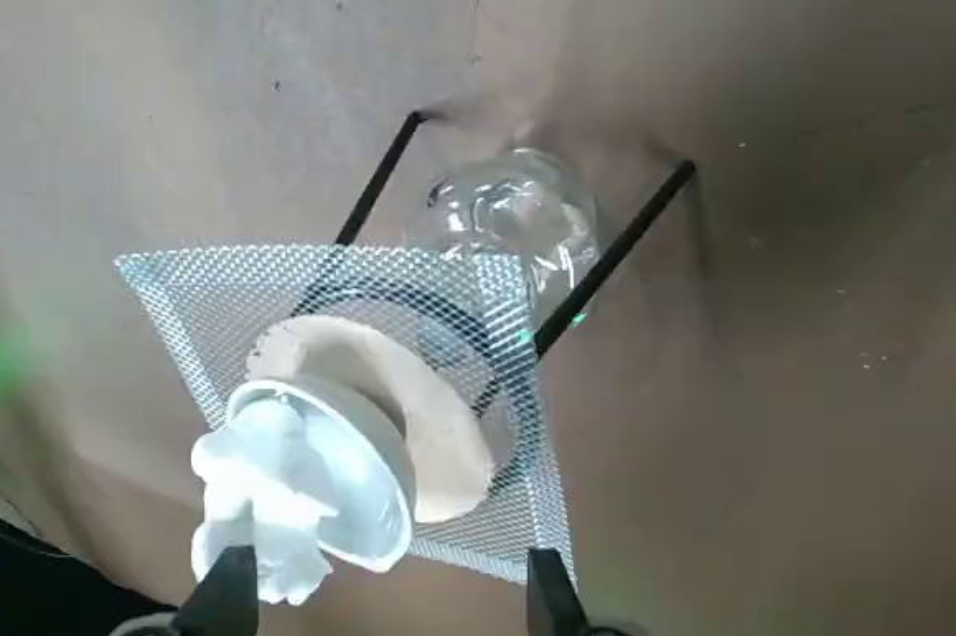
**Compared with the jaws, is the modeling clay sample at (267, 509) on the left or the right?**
left

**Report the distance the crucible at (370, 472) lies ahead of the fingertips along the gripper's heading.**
0.7 centimetres

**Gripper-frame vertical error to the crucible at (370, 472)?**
up: 2.2 centimetres

